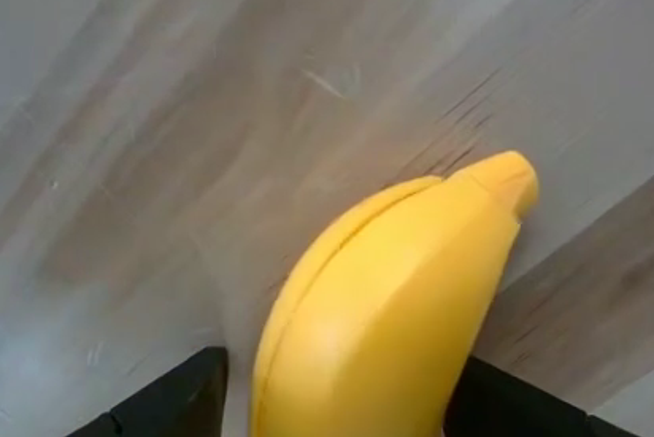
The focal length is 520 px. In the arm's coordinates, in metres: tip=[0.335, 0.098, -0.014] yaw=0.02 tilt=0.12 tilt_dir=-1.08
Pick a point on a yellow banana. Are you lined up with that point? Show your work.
Yellow banana: at (377, 345)
Spot straight below the gripper: (340, 376)
Offset right in the image ≈ 0.001 m
Offset up in the image ≈ 0.020 m
Image right, in the arm's axes = (cos(yaw), sin(yaw)) = (cos(0.02), sin(0.02)) = (1.000, 0.020)
Image up, in the arm's axes = (-sin(yaw), cos(yaw)) = (-0.020, 1.000)
Move = offset right × image right + offset up × image up = 0.001 × (1.000, 0.020) + 0.020 × (-0.020, 1.000) = (0.001, 0.020) m
Goal = tip + move = (0.335, 0.098) + (0.001, 0.020) = (0.336, 0.118) m
Distance to move = √(0.001² + 0.020²) = 0.02002 m
Lined up (within 0.02 m)? 0.02002 ≥ 0.02, so no
